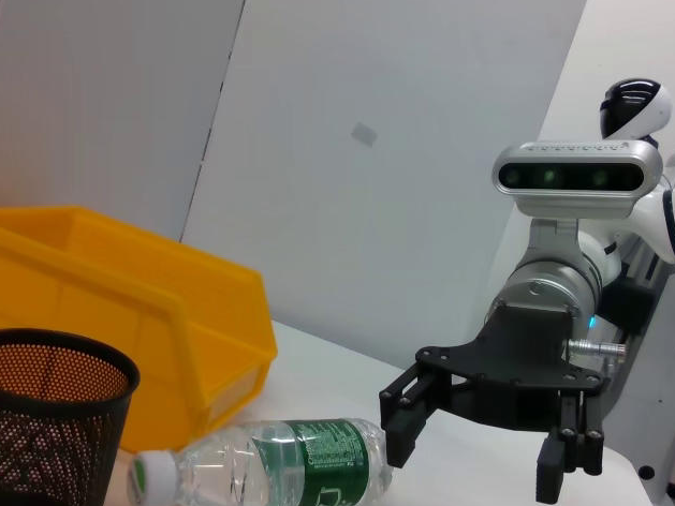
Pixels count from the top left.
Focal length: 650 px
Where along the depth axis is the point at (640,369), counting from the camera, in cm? About 189.7cm
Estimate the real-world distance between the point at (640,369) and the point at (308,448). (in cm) About 173.7cm
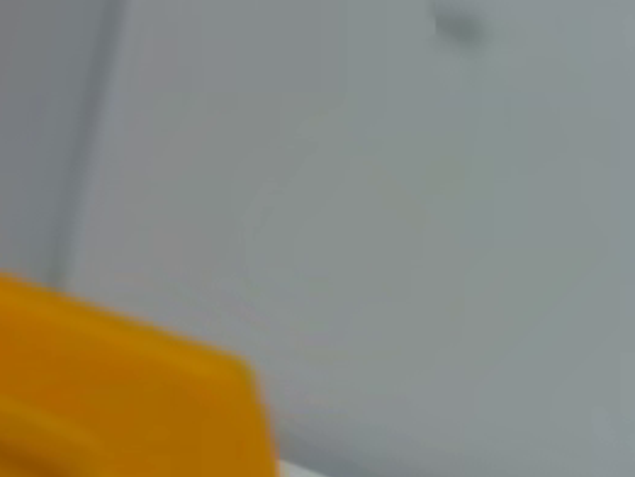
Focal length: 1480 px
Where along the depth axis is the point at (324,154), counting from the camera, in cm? About 85.4cm
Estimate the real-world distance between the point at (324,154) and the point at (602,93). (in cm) About 15.9cm
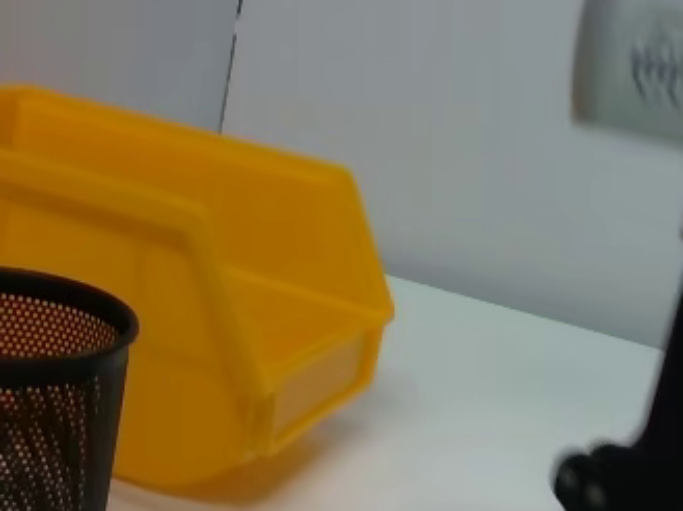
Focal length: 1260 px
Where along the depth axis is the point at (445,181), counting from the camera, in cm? About 88.7cm
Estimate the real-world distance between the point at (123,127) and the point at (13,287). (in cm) About 22.6cm
